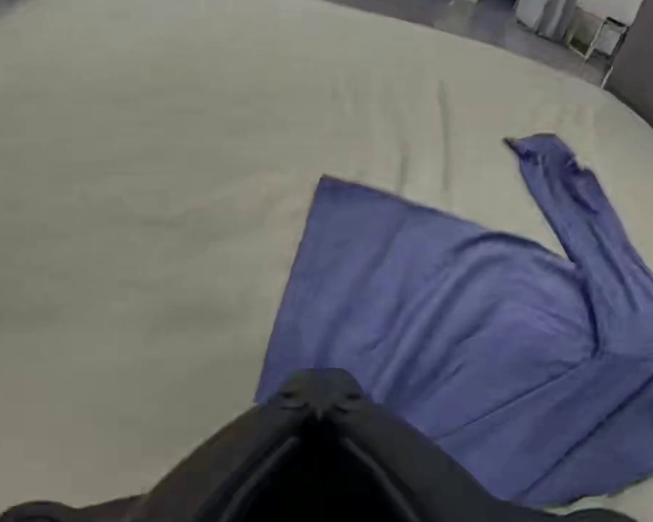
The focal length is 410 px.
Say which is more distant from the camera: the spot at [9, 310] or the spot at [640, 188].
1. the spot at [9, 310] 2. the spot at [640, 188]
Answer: 2
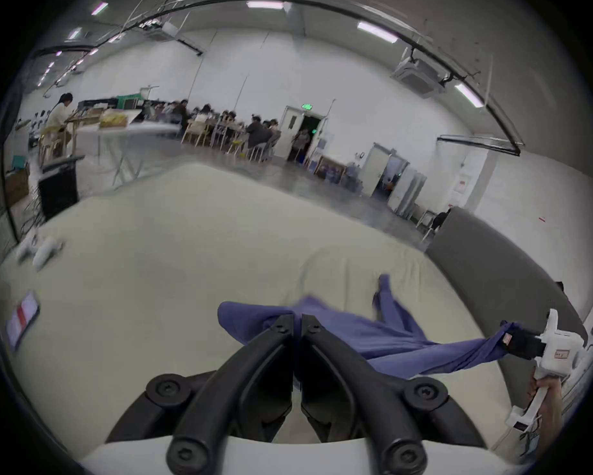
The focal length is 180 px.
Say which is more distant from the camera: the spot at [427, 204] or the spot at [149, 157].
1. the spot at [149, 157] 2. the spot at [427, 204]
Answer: 2
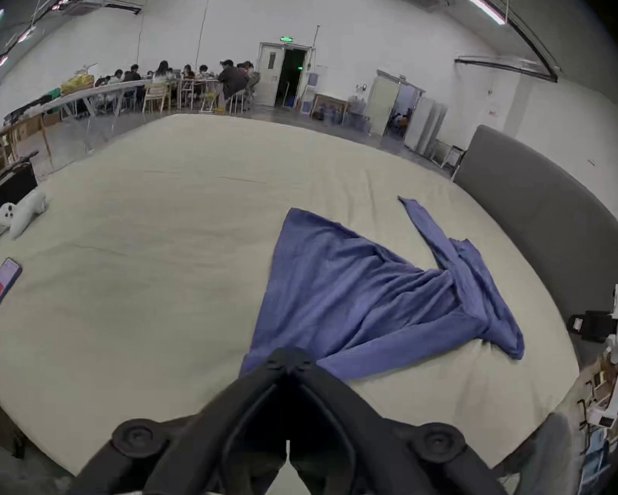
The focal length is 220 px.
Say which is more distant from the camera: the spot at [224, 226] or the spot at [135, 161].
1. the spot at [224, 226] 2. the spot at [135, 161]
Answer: 2
